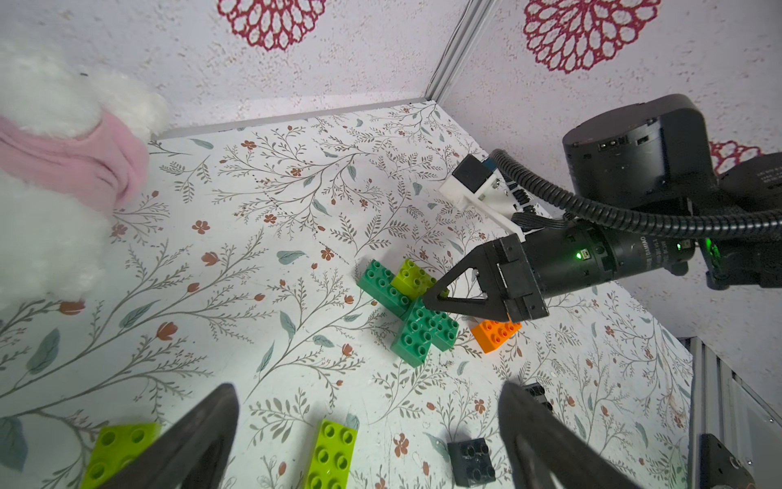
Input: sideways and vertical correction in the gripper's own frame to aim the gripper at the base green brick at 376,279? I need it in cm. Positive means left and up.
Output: [-0.5, -9.5]
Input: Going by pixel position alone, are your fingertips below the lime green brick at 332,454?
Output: no
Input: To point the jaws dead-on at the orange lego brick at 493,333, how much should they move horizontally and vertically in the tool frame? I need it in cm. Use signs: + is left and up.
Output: [-15.2, -16.3]
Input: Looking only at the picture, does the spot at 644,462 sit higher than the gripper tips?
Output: no
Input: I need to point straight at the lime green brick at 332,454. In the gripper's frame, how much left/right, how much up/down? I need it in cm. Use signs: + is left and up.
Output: [3.1, -15.4]
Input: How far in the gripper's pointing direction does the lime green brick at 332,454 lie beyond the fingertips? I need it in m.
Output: 0.062
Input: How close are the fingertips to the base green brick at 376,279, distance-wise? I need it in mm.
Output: 228
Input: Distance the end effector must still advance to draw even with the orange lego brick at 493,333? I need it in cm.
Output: 19.5
